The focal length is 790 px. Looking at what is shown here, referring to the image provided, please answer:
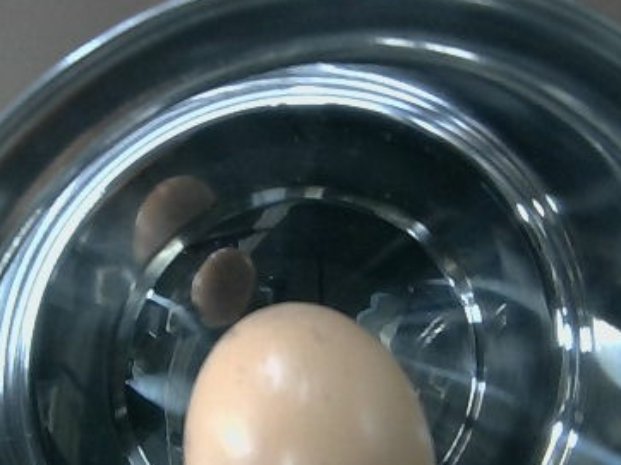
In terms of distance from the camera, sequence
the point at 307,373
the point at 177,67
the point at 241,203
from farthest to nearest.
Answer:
the point at 241,203
the point at 177,67
the point at 307,373

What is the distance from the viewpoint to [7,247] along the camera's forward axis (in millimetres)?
163

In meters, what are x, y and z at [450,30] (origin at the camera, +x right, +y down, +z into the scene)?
(0.028, -0.041, 0.165)

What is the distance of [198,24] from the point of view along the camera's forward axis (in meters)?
0.156

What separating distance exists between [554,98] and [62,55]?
0.194 m

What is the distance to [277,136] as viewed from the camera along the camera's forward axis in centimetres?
22.7

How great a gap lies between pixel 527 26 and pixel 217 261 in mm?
130

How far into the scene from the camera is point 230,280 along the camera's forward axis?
0.867ft

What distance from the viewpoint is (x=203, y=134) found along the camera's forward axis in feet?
0.701

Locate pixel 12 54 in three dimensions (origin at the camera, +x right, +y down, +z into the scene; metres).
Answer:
(-0.113, -0.068, 0.296)

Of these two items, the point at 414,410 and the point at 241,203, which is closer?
the point at 414,410

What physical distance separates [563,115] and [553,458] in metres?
0.123

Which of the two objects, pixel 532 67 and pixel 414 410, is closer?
pixel 414 410

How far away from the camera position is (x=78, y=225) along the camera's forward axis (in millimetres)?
199

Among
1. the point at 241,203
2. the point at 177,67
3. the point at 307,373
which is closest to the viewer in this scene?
the point at 307,373

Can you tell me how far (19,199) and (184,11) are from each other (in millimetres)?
49

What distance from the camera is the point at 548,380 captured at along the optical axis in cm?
25.8

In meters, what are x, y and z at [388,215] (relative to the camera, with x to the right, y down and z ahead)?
(0.025, -0.006, 0.264)

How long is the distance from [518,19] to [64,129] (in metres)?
0.093

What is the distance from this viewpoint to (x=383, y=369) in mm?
139

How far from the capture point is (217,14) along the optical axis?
0.156 meters

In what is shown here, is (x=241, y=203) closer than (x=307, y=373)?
No
